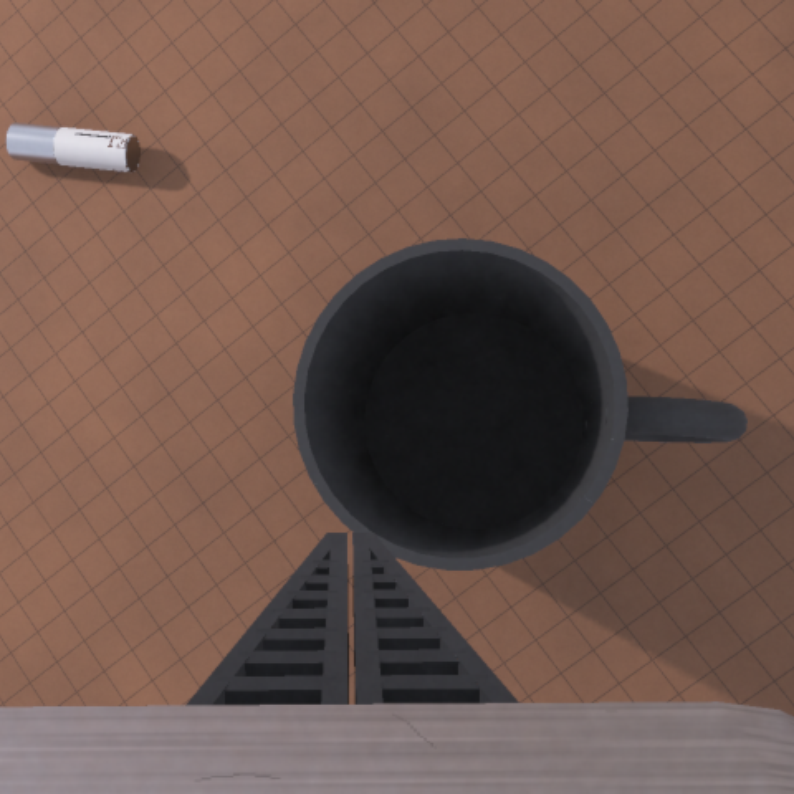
Q1. Tell me the sideways offset of the mug relative to the end effector.
A1. right: 1.7 inches

Q2. Left or right: which way must the jaws travel to line up with the battery?
A2. left

Q3. If the hand keeps moving straight where it points, how far until the fingertips are level with the battery?
A3. 8.4 inches

Q4. Which way, up or down in the wrist camera picture, should the jaws move so they point straight at the battery?
A4. up

Q5. From this vantage point, how far off is the mug?
A5. 13.0 inches

Q6. Give me the side offset to point (42, 416), measured from the fingertips.
A6. left: 4.7 inches

